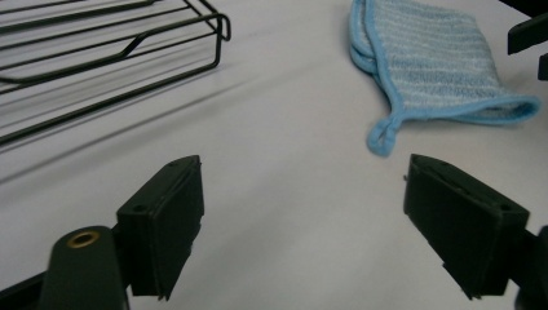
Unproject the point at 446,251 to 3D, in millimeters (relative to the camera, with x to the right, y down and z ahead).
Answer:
(48, 27, 77)

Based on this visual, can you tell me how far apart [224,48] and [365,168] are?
15.9 centimetres

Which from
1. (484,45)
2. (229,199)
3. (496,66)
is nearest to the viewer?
(229,199)

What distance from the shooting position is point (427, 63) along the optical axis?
0.852ft

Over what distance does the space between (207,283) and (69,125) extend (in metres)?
0.13

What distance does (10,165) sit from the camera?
0.15 m

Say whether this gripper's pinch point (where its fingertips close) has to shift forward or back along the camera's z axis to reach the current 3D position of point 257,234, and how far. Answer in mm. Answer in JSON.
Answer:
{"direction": "forward", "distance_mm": 44}

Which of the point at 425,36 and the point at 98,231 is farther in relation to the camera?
the point at 425,36

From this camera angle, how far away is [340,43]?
288 millimetres

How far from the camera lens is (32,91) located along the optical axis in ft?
0.61

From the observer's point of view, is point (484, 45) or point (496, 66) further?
point (496, 66)

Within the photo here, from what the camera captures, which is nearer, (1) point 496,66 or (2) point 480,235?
(2) point 480,235

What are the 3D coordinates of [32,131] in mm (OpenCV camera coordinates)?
(-146, -15, 168)

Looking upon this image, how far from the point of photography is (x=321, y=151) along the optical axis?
0.657ft

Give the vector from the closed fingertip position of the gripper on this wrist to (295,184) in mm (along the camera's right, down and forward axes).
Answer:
(4, 11, 67)

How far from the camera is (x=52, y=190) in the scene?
15.1 centimetres

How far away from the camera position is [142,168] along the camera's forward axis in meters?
0.17

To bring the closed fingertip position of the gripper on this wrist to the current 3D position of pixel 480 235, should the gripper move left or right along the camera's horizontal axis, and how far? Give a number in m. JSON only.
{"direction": "right", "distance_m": 0.040}

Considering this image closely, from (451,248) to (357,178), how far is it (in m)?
0.12

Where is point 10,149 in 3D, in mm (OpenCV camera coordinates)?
(-152, -3, 161)

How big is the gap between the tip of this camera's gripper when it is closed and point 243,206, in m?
0.06

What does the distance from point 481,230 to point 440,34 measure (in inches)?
11.82

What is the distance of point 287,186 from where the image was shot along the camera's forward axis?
7.05 inches

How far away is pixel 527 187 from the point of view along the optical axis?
0.706ft

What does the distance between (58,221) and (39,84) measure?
0.11m

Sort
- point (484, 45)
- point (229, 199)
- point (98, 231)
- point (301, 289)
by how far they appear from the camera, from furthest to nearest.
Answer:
point (484, 45), point (229, 199), point (301, 289), point (98, 231)

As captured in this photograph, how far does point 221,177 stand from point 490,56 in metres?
0.29
